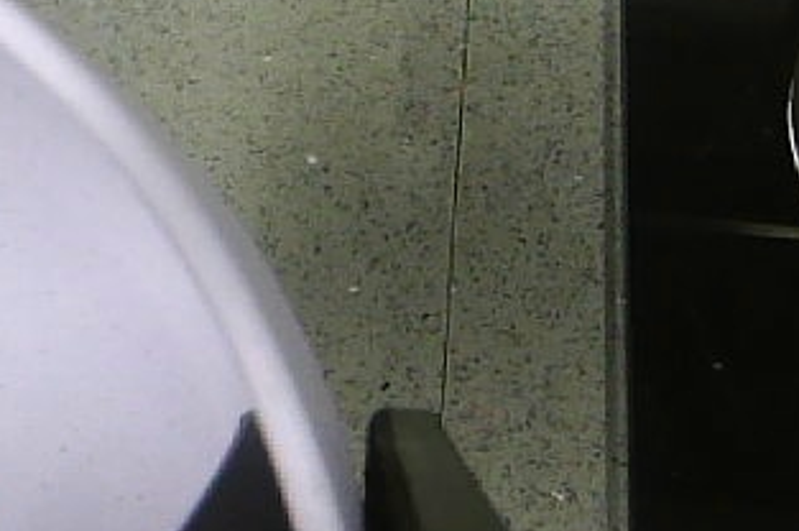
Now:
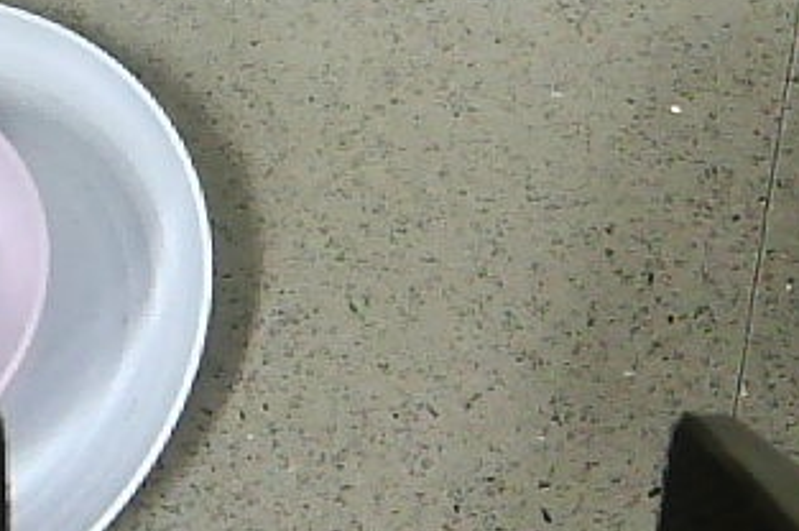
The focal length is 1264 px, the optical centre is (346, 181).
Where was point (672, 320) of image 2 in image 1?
[388, 237]
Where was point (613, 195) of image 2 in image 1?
[326, 138]
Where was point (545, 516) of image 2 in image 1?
hidden
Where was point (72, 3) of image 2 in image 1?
out of view
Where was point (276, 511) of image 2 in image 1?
hidden
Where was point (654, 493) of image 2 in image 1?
[385, 387]
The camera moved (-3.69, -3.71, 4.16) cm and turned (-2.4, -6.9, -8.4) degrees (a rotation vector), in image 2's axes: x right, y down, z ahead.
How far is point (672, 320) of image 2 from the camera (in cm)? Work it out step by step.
Same point in image 1: (388, 237)
Lens distortion: small
Without the rotation = (388, 237) rotated by (2.4, 6.9, 8.4) degrees = (536, 201)
Parallax in x = 536 - 672 = -136 px
Pixels from centre = 536 - 346 = 190 px
Depth = (focal length · move right - pixels from centre · move ahead) / parallax = (1264 · (-3.69) - 190 · 4.16) / (-136) = (-4664.16 - 790.4) / (-136) = -5454.56 / (-136) = 40.1 cm
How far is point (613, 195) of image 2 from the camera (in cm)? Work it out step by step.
Same point in image 1: (326, 138)
Lens distortion: small
Without the rotation = (326, 138) rotated by (2.4, 6.9, 8.4) degrees = (489, 93)
Parallax in x = 489 - 613 = -124 px
Pixels from centre = 489 - 346 = 143 px
Depth = (focal length · move right - pixels from centre · move ahead) / parallax = (1264 · (-3.69) - 143 · 4.16) / (-124) = (-4664.16 - 594.88) / (-124) = -5259.04 / (-124) = 42.4 cm
